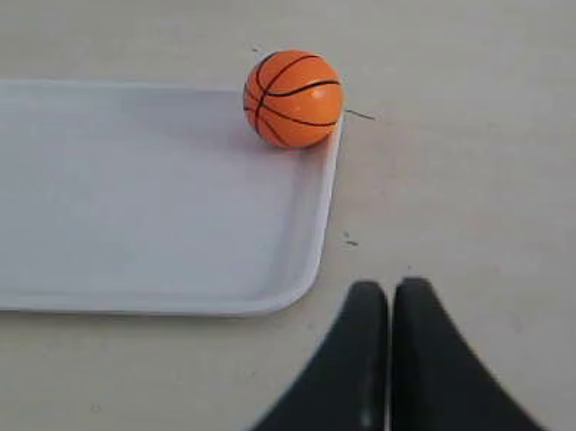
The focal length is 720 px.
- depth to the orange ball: 41 cm
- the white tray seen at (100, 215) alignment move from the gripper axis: left by 16 cm and down by 11 cm
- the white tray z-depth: 40 cm
